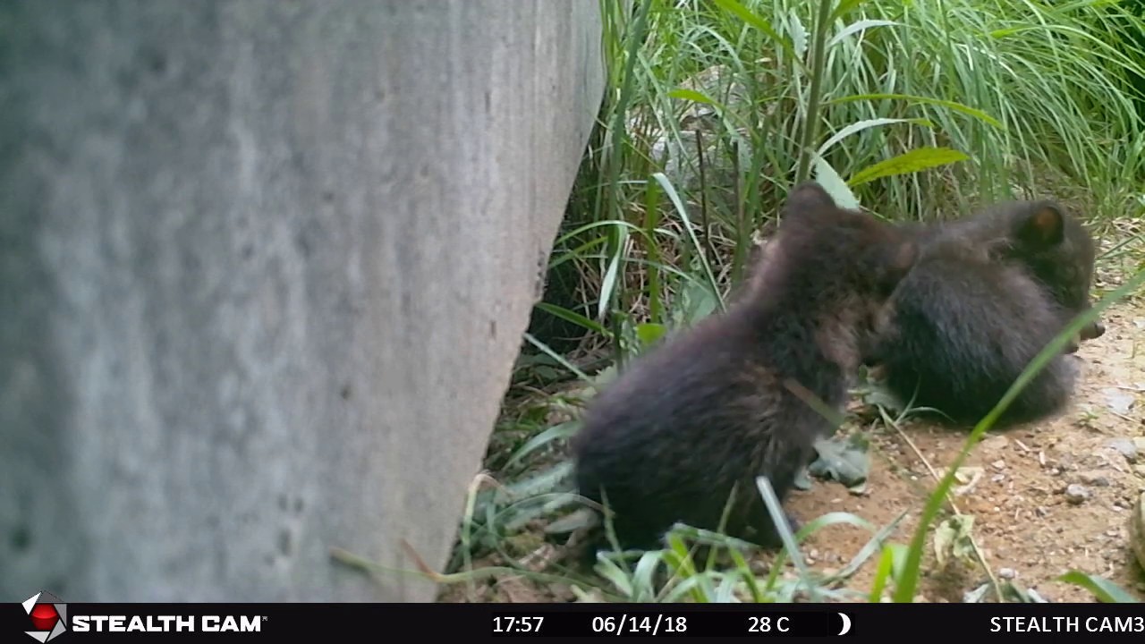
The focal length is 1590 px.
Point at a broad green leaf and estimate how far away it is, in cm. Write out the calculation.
Location: (923, 98)
Edge pixels: (826, 101), (1001, 122)
Apparent span = √((1001 - 826)² + (122 - 101)²) = 176 px
Actual span ≈ 19.5 cm
Distance = focal length × actual span / apparent span = 1590 × 19.5 / 176 = 176.2 cm
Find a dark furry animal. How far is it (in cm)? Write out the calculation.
Location: (743, 383)
Edge pixels: (616, 534), (884, 224)
Apparent span = √((884 - 616)² + (534 - 224)²) = 410 px
Actual span ≈ 38.9 cm
Distance = focal length × actual span / apparent span = 1590 × 38.9 / 410 = 150.9 cm
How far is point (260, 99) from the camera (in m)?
0.96
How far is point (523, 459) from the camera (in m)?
1.67
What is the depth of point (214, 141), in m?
0.93
